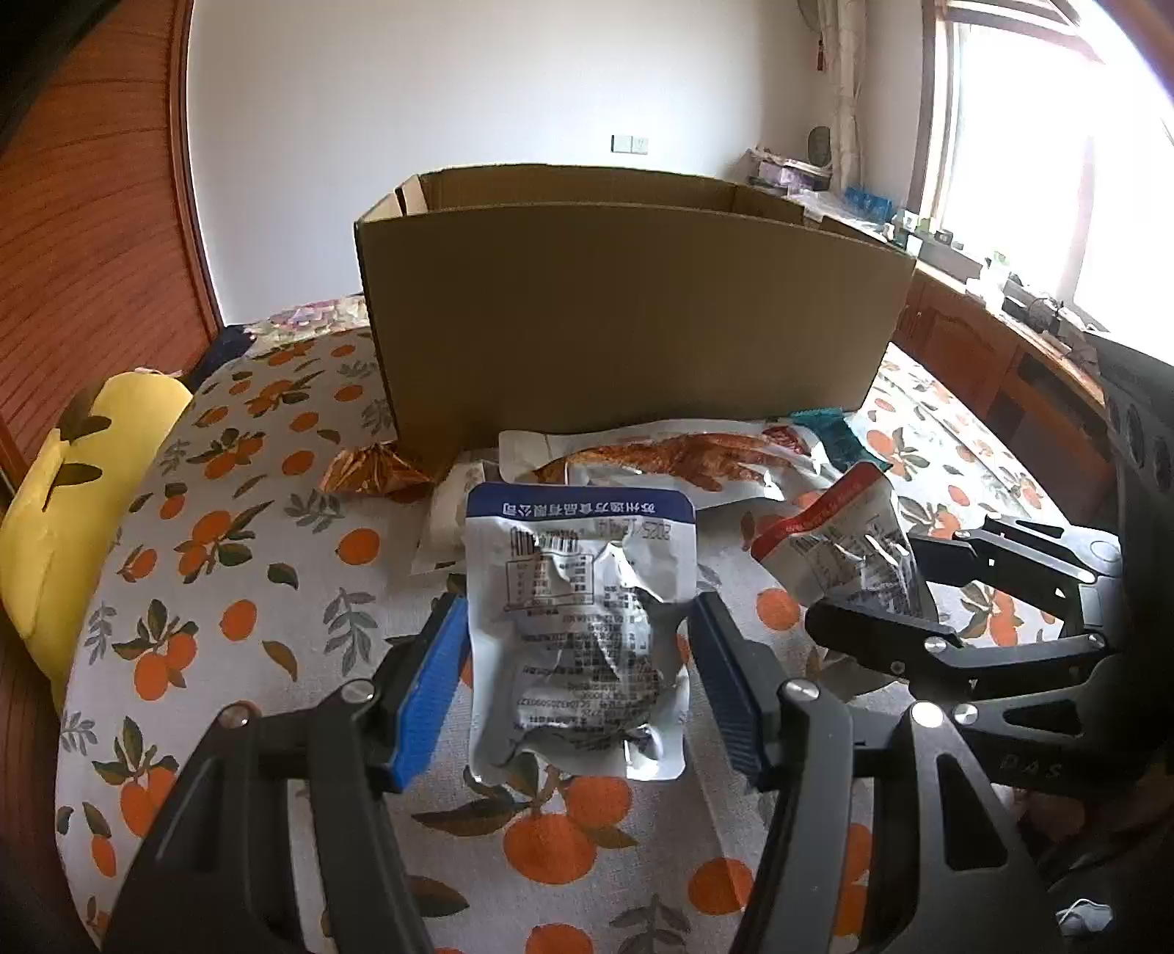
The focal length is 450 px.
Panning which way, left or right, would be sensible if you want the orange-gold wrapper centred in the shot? Left
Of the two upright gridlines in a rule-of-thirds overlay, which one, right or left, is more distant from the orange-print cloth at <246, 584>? Right
